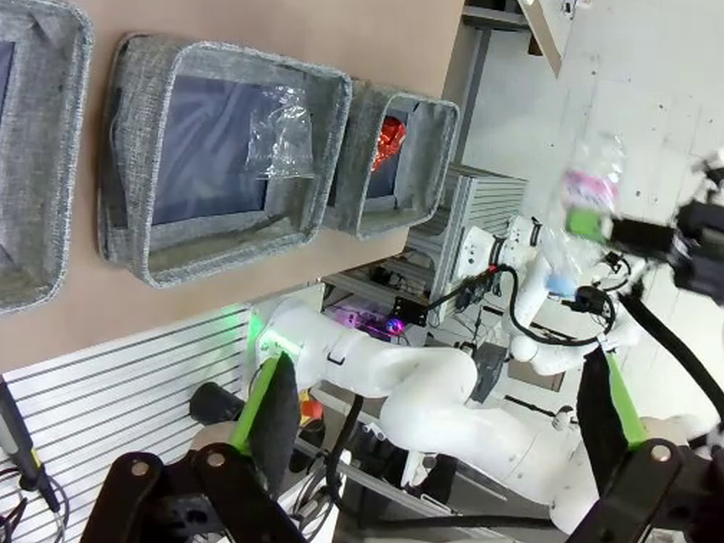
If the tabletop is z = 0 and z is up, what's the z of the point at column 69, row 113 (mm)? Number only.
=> 71
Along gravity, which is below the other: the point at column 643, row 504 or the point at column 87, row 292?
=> point at column 87, row 292
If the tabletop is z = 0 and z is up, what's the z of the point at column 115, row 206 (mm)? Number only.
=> 34
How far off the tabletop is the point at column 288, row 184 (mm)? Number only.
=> 21
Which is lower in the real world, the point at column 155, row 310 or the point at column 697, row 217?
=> point at column 155, row 310
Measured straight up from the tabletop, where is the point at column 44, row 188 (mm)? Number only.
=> 32
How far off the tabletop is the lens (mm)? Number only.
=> 427
